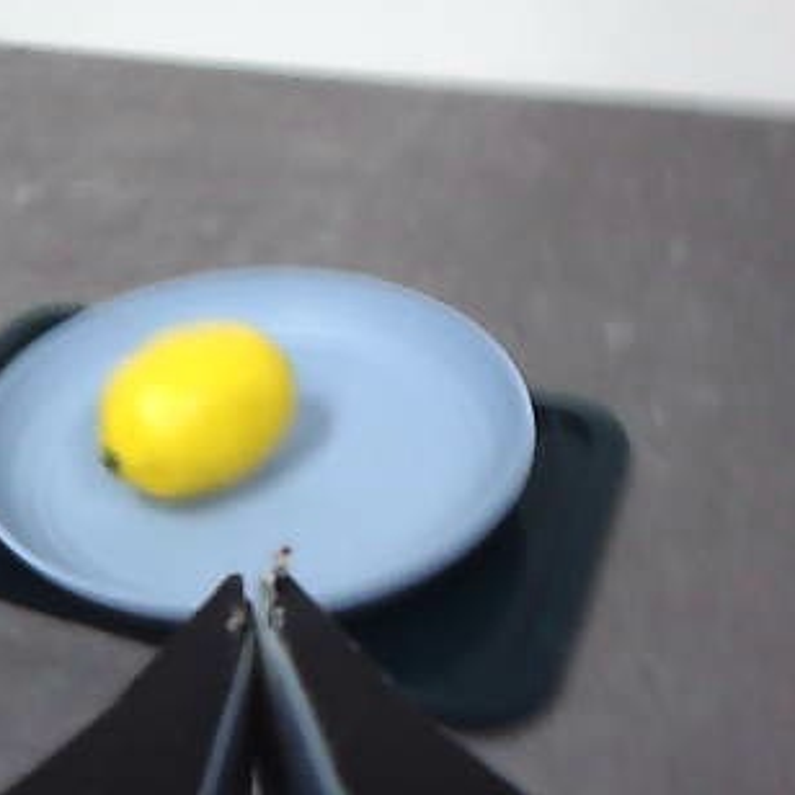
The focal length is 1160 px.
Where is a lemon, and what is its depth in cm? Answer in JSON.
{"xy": [200, 403], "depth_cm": 38.0}
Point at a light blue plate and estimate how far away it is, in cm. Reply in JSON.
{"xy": [401, 463], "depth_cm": 41.3}
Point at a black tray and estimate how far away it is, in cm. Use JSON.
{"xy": [476, 641], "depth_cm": 35.1}
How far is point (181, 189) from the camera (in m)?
0.637
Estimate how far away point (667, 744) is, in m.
0.324
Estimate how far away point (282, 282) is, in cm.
48.4
